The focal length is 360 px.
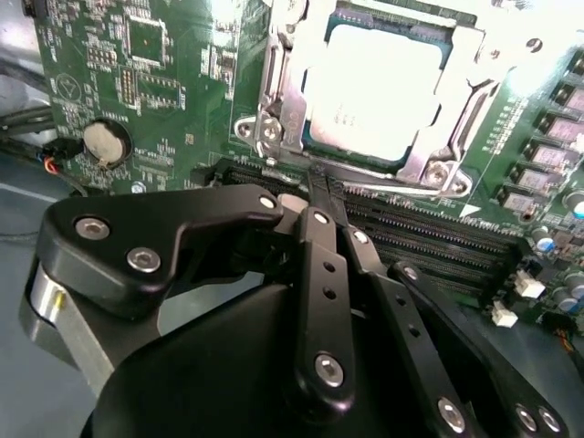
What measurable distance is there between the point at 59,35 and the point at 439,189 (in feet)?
0.565

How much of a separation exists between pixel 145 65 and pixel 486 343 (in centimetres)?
15.9

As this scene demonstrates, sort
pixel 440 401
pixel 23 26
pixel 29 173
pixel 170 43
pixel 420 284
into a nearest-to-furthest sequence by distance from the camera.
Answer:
pixel 440 401
pixel 420 284
pixel 170 43
pixel 23 26
pixel 29 173

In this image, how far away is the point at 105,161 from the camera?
0.573 feet

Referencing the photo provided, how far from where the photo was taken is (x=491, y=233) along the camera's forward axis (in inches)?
6.26

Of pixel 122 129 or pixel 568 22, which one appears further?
pixel 122 129

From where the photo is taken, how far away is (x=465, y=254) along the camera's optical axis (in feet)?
0.543

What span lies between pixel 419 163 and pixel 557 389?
0.116 metres

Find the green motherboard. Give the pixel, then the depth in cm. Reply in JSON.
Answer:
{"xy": [164, 65], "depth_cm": 14.9}

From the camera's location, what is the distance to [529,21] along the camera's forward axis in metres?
0.115

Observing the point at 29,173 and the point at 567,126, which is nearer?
the point at 567,126

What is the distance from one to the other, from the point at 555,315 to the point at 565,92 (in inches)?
4.43

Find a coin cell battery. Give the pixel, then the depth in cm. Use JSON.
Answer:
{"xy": [103, 140], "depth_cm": 16.9}

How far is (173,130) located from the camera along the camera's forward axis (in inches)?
6.49

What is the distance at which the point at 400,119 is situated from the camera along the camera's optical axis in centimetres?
13.4

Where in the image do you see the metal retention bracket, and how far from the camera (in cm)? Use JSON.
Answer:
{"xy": [274, 101], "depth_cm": 14.3}

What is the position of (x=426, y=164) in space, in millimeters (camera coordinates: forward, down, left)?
(145, -21, -55)

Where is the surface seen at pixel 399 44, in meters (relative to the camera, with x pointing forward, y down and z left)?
(0.119, -0.057, -0.036)

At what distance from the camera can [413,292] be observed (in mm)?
107

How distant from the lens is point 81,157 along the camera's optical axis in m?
0.184

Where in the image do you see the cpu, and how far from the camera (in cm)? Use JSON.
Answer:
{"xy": [380, 87], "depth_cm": 12.9}
